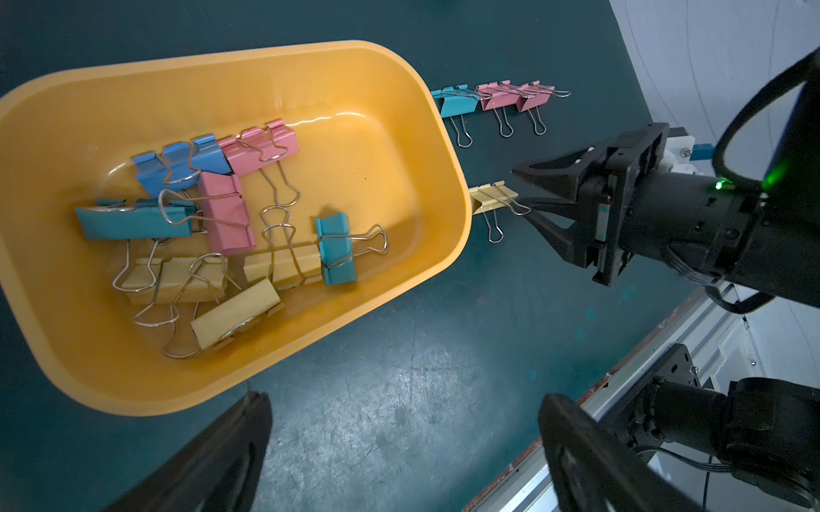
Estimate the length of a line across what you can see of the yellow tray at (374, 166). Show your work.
Actual span ~ 16.4 cm
Opposite edges: (213, 54), (250, 376)
Span in the image = sqrt((250 - 213)**2 + (376 - 54)**2) = 324 px
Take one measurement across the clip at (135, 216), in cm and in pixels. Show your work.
Actual span ~ 2.1 cm
Opposite edges: (135, 201), (136, 238)
Span in the image = sqrt((136 - 135)**2 + (238 - 201)**2) = 37 px
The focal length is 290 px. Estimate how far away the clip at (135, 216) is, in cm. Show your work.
Distance from the camera = focal length * actual span / span in the image = 290 * 2.1 / 37 = 16.5 cm
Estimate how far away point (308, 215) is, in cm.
22.8
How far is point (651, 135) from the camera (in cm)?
19.2
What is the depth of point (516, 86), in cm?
33.9
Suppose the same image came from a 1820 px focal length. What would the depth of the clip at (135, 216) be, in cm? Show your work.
Distance from the camera = focal length * actual span / span in the image = 1820 * 2.1 / 37 = 103.3 cm
